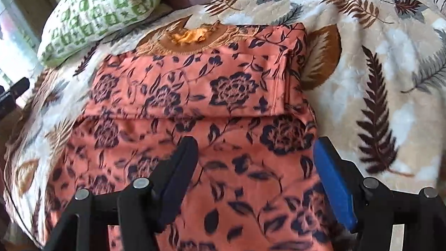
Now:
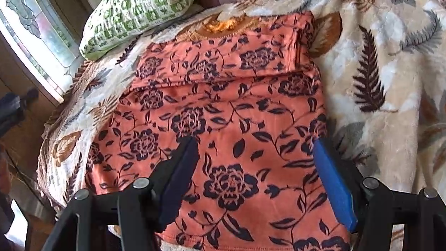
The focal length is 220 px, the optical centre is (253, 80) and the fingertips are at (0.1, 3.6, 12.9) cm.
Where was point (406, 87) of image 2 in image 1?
[427, 147]
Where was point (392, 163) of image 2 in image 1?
[401, 243]
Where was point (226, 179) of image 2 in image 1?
out of view
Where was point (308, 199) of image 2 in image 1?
out of view
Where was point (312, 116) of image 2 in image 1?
[306, 185]
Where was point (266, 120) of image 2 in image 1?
[245, 187]
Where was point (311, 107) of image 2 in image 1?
[305, 172]
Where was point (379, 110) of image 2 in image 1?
[388, 171]
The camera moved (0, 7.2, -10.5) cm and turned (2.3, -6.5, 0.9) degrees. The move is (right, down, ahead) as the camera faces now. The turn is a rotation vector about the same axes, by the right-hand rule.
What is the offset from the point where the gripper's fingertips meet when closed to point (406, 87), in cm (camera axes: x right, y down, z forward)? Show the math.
Same point in image 1: (427, 147)
Lens distortion: too large to triangulate
Estimated depth: about 26.7 cm
Right of the camera: about 22.5 cm
Down from the camera: about 1.0 cm
From the fingertips = (right, down, depth) - fingertips = (22.5, 1.0, 26.7) - (0.1, 3.6, 12.9) = (22.4, -2.6, 13.8) cm
Between the fingers? no
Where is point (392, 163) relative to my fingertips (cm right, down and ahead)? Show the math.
Same point in image 1: (401, 243)
Lens distortion: too large to triangulate
Estimated depth: about 22.3 cm
Right of the camera: about 17.6 cm
Down from the camera: about 10.5 cm
From the fingertips = (right, down, depth) - fingertips = (17.6, 10.5, 22.3) - (0.1, 3.6, 12.9) = (17.5, 6.9, 9.4) cm
Between the fingers? no
